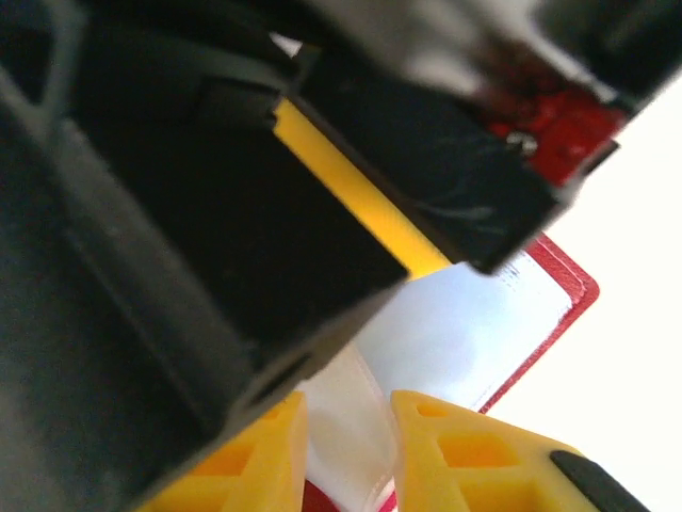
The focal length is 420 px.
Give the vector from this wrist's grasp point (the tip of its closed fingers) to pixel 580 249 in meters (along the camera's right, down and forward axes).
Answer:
(0.076, -0.037, 0.042)

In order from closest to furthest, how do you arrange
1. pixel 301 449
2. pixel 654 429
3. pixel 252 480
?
1. pixel 252 480
2. pixel 301 449
3. pixel 654 429

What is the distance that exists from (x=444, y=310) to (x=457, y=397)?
26 millimetres

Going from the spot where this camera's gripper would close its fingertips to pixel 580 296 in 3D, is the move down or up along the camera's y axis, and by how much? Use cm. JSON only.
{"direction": "up", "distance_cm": 2.2}

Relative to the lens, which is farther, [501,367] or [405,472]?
[501,367]

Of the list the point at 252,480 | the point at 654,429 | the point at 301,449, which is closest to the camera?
the point at 252,480

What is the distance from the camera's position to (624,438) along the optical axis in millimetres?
125

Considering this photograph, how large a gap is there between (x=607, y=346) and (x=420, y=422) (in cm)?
8.9

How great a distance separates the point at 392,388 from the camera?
127mm

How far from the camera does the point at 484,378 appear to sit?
12.7 centimetres

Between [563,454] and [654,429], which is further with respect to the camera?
[654,429]

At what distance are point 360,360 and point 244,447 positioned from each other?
6.0cm

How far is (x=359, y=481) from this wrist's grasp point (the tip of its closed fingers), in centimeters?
3.7

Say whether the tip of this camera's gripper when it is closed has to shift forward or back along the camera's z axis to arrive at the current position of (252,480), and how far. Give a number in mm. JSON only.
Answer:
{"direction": "back", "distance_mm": 36}

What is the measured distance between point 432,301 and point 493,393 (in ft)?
0.109

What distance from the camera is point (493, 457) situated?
6.9 cm

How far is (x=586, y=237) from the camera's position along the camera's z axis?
13.6 cm

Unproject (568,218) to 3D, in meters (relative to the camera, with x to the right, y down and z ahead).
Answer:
(0.075, -0.012, 0.137)

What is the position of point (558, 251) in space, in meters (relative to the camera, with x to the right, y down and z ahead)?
(0.070, -0.001, 0.135)

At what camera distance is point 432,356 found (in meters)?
0.128

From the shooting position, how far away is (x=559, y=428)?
125 millimetres

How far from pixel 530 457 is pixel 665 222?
0.117 m

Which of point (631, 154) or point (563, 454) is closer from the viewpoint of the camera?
point (563, 454)

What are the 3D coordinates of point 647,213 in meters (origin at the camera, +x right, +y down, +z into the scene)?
(0.102, -0.014, 0.138)

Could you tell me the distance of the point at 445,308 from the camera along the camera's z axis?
0.428ft

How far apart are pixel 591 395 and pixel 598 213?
0.058 metres

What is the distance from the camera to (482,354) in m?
0.128
